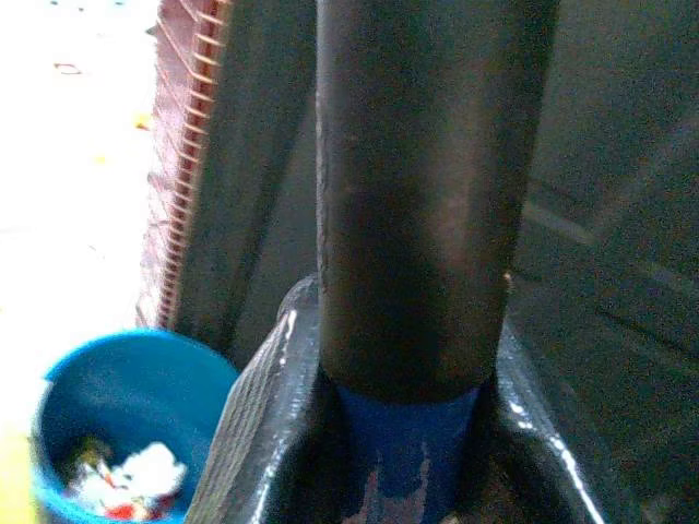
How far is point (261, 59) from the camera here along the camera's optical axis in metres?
0.46

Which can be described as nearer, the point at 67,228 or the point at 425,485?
the point at 425,485

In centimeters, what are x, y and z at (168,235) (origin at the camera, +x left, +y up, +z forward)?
(24.6, 2.6, 60.2)

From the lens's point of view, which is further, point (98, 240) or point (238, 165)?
point (98, 240)

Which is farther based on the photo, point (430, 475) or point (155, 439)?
point (155, 439)

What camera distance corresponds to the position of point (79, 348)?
0.62 meters

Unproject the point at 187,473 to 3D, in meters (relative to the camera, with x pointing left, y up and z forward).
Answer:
(0.275, -0.371, 0.747)

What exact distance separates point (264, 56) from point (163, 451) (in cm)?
64.6

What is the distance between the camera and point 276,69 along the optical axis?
46.7 cm

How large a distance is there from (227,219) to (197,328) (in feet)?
0.82

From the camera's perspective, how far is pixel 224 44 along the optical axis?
0.44 metres

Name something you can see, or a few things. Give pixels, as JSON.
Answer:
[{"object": "blue-and-black broom handle", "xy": [419, 197]}]

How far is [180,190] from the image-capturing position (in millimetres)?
553

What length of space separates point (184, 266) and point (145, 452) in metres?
0.34

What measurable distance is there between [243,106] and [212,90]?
0.117ft

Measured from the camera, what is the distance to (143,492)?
0.69m

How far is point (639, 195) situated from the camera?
1.493ft

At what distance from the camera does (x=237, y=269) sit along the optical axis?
661mm
